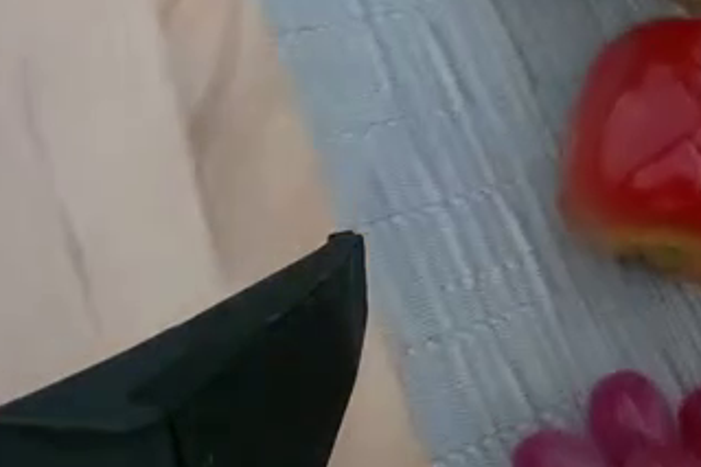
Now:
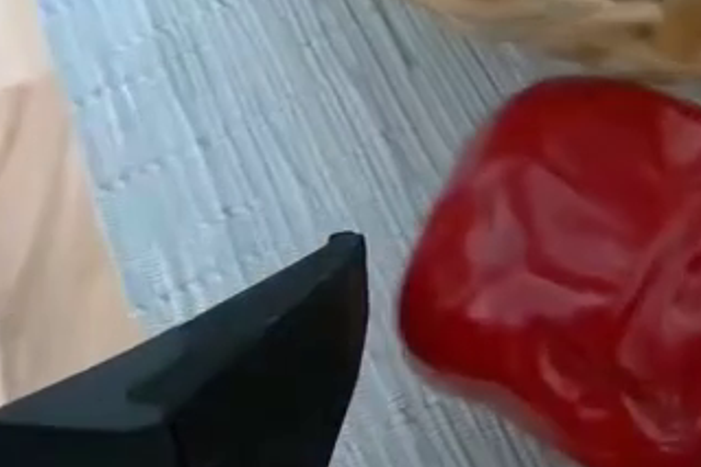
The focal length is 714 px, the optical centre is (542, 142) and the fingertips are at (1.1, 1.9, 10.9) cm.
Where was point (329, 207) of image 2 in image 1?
[476, 94]
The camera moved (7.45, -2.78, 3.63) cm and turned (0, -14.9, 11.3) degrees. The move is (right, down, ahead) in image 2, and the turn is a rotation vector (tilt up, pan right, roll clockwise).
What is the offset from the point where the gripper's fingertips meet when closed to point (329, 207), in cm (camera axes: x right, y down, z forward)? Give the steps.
Same point in image 1: (476, 94)
Lens distortion: small
With the camera's turn undone = (476, 94) rotated by (0, 14.9, -11.3) degrees = (653, 89)
Parallax in x = 653 - 329 = 324 px
Pixels from centre = 653 - 542 = 111 px
Depth = (focal length * move right - pixels from centre * move ahead) / parallax = (714 * 7.45 - 111 * 3.63) / 324 = (5319.3 - 402.93) / 324 = 4916.37 / 324 = 15.2 cm
Right of the camera = (x - centre x) * depth / focal length = (329 - 542) * 15.2 / 714 = -4.5 cm
Down from the camera = (y - centre y) * depth / focal length = (207 - 142) * 15.2 / 714 = 1.4 cm
From the fingertips = (right, down, depth) - fingertips = (-4.5, 1.4, 15.2) - (1.1, 1.9, 10.9) = (-5.6, -0.5, 4.3) cm
Between the fingers? no
